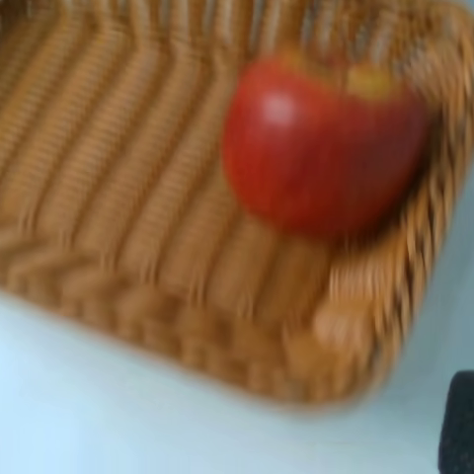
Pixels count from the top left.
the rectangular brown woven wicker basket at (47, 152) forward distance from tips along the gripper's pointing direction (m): 0.23
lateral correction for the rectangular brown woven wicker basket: left
